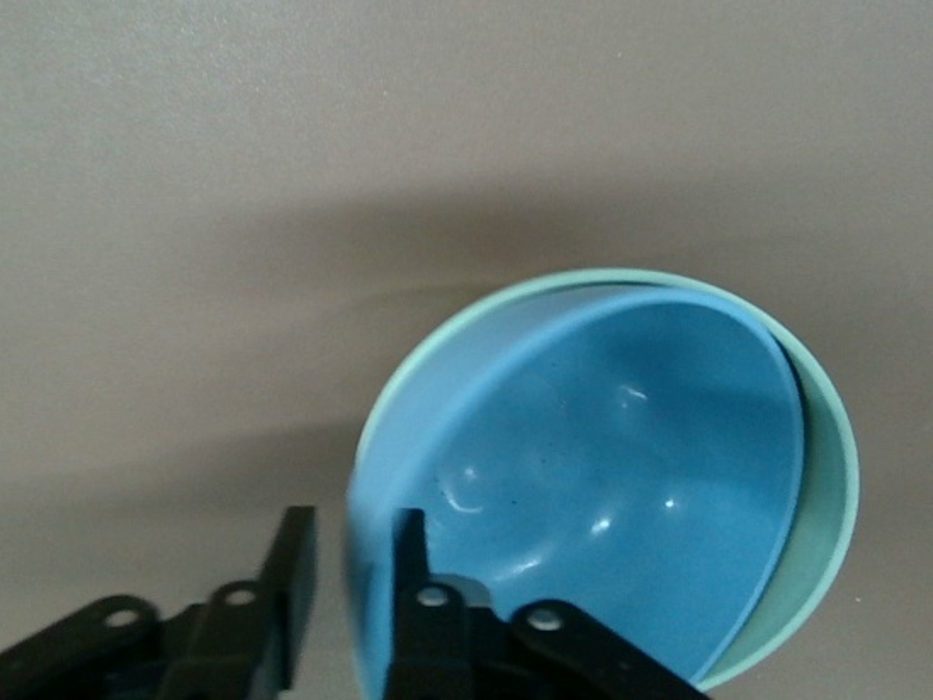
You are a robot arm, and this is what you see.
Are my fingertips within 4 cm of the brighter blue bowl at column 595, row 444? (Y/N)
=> N
